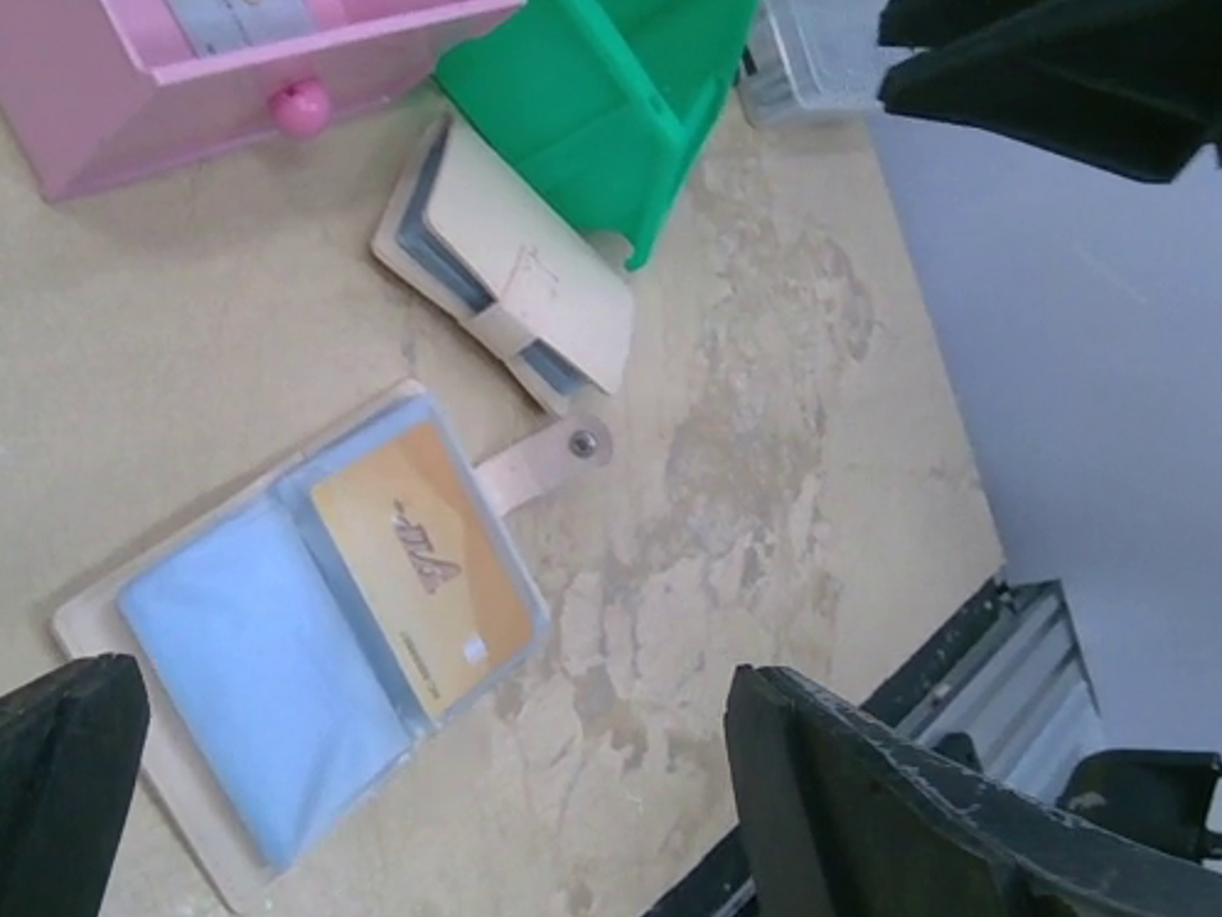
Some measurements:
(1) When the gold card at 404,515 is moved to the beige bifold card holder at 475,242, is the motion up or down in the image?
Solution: up
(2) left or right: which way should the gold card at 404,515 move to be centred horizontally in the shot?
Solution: right
